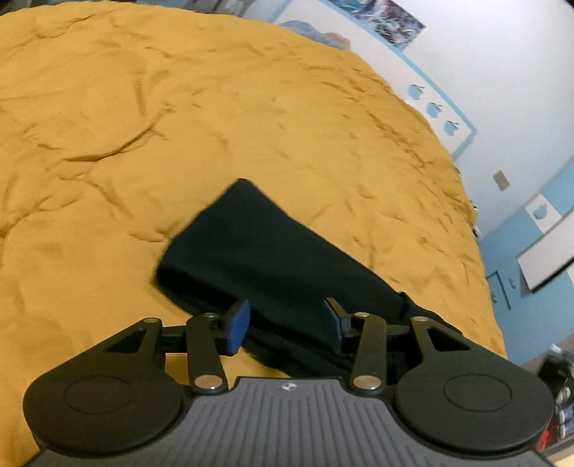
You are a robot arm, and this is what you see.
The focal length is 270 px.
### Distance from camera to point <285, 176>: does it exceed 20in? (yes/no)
no

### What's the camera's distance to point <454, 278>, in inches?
Close to 19.3in.

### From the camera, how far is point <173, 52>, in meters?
Approximately 0.419m.

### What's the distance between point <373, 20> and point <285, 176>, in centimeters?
Around 162.6cm.

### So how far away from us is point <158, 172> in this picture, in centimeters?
24.9cm, roughly.

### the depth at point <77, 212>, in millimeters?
Its depth is about 171mm.

